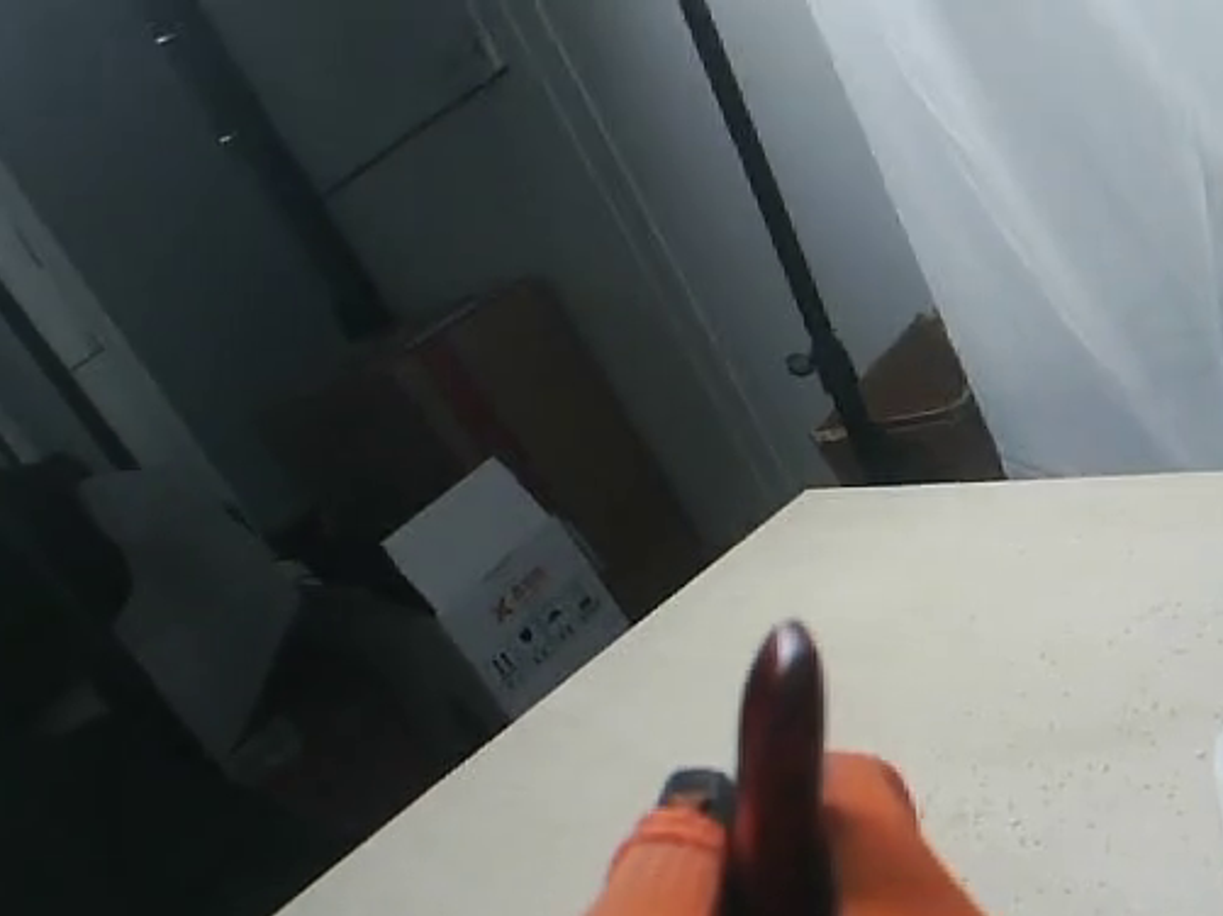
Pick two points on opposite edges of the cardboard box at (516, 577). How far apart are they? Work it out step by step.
Real size: about 20.3 cm
Endpoints: (446, 630), (571, 537)
Size in pixels = sqrt((571 - 446)^2 + (630 - 537)^2) = 156 px
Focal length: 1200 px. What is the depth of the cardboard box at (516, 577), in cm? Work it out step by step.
Distance = focal length * real size / size in pixels = 1200 * 20.3 / 156 = 156.2 cm
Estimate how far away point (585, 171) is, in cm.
161.1
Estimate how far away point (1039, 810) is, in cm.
44.7
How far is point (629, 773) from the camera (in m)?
0.620
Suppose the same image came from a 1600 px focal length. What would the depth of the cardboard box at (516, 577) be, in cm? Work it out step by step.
Distance = focal length * real size / size in pixels = 1600 * 20.3 / 156 = 208.2 cm
